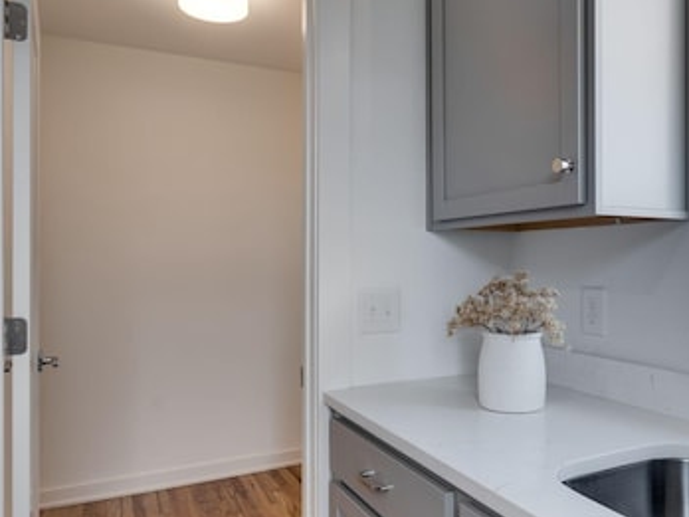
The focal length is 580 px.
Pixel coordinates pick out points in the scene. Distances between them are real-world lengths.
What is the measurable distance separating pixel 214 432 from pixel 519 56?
8.98 ft

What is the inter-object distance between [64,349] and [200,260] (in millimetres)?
782

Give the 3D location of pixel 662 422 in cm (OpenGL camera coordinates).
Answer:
(68, -35, -117)

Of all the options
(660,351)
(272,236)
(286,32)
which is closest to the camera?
(660,351)

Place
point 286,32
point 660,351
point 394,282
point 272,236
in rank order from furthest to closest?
1. point 272,236
2. point 286,32
3. point 394,282
4. point 660,351

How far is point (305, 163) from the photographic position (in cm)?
158

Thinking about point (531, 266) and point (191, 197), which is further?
point (191, 197)

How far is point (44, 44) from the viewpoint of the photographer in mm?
2979

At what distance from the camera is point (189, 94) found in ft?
10.7

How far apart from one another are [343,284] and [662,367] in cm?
81

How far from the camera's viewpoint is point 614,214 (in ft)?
3.55

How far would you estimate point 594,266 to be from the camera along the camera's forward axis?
1441 mm

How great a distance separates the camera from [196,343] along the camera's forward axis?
10.8 feet

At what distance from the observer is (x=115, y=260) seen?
3153 millimetres

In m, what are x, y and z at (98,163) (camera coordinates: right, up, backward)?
(-1.22, 0.48, -3.11)

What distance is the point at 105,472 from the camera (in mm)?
3140

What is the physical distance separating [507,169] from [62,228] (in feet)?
8.13

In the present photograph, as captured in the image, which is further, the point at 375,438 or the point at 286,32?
the point at 286,32

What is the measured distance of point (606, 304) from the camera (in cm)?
140

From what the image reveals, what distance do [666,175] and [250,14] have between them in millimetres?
2116

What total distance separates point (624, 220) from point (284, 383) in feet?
8.33

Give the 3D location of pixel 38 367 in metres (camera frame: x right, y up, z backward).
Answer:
(-0.85, -0.31, -1.76)

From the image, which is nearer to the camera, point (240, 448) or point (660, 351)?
point (660, 351)
